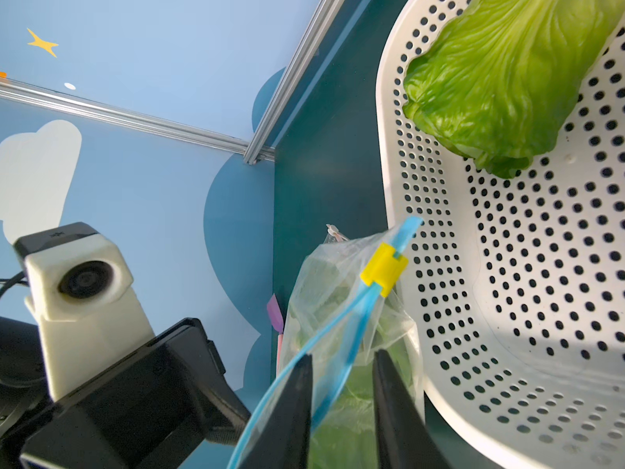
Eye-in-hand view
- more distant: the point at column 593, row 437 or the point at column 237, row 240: The point at column 237, row 240
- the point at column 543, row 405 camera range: 17.0 cm
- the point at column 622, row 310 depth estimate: 16.0 cm
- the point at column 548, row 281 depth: 19.8 cm
